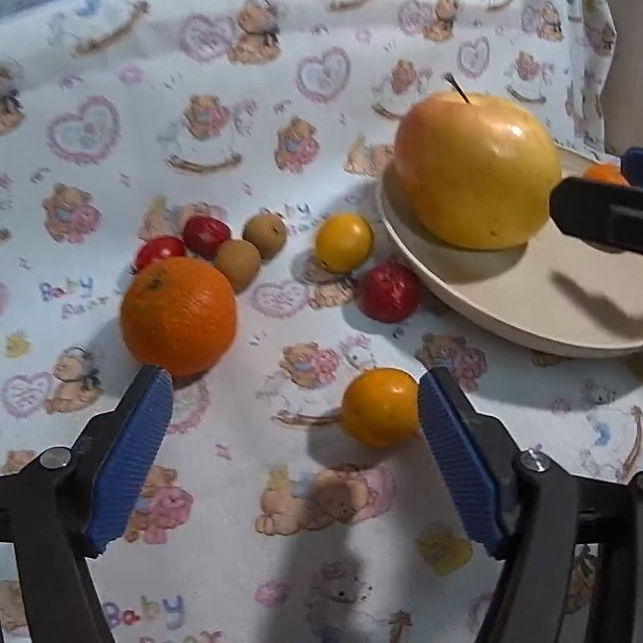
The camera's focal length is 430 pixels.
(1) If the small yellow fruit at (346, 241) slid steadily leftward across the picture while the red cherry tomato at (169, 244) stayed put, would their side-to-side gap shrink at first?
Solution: Yes.
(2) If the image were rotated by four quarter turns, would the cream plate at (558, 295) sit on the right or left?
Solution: Right.
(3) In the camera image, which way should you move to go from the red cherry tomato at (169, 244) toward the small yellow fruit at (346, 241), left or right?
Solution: Right.
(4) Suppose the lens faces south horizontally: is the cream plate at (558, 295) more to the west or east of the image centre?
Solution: West.
